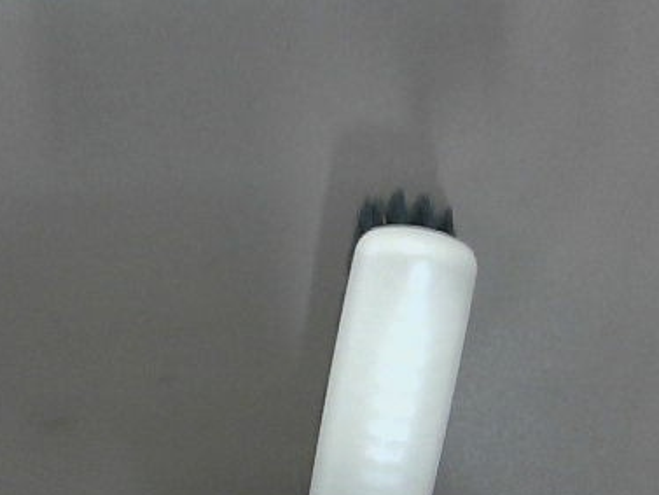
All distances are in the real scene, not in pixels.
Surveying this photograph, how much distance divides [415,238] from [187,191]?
96 millimetres

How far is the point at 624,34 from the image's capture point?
29.2cm

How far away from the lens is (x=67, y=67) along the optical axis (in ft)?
0.96

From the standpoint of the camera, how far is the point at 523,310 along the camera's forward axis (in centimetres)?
31.0

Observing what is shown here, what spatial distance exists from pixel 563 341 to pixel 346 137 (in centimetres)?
11.4

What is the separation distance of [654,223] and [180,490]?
0.688 feet

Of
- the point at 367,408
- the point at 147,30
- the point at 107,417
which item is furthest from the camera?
the point at 107,417

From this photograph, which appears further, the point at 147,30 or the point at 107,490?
the point at 107,490

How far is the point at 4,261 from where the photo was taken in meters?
0.31

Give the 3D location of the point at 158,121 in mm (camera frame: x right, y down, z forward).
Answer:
(-64, -47, 298)

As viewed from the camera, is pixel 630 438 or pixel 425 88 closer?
pixel 425 88

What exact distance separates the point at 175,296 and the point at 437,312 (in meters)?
0.11

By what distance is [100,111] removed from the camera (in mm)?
297

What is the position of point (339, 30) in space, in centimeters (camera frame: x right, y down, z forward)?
(0.4, -7.9, 29.2)

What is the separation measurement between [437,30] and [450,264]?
0.304 ft

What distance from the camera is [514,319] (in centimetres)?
31.1

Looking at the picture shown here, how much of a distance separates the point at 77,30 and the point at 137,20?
0.074 feet

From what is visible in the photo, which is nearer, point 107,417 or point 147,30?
point 147,30

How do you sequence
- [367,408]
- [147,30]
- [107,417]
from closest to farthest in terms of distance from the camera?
[367,408] → [147,30] → [107,417]

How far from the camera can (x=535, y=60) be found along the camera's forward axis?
0.964 ft

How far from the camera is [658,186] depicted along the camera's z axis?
0.991 ft

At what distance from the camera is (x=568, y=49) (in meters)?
0.29

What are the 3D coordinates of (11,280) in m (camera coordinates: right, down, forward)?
(-0.123, 0.013, 0.308)
